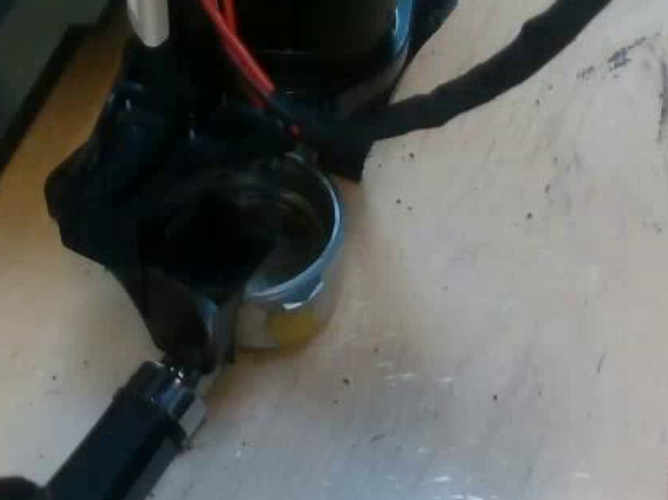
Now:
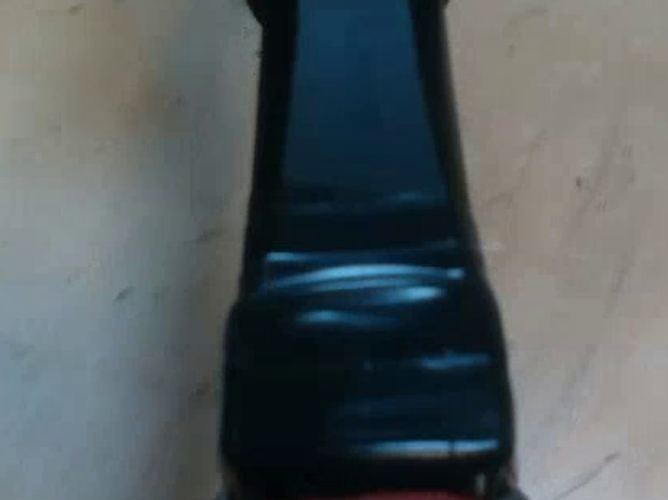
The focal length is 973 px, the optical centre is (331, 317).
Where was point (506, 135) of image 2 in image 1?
[437, 360]
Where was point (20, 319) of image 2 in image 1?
out of view
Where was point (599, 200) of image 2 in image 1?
[513, 413]
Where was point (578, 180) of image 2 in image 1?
[496, 397]
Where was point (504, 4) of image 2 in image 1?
[441, 250]
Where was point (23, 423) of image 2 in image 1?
out of view
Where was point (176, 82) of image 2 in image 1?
hidden
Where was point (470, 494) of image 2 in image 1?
on the gripper
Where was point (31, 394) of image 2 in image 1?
out of view
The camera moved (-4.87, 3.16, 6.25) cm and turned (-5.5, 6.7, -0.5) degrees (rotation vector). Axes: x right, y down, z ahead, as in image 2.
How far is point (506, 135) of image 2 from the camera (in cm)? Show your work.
Match in image 1: (437, 360)
Lens distortion: small
With the camera's turn undone = (437, 360) rotated by (5.5, -6.7, 0.5) degrees = (323, 267)
Parallax in x = 323 - 506 = -183 px
Pixels from centre = 323 - 331 = -8 px
Depth = (focal length * move right - pixels from centre * move ahead) / parallax = (973 * (-4.87) - (-8) * 6.25) / (-183) = (-4738.51 - (-50)) / (-183) = -4688.51 / (-183) = 25.6 cm
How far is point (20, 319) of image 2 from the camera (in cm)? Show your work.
Match in image 1: out of view, so can't triangulate
Depth by eye: about 23.1 cm
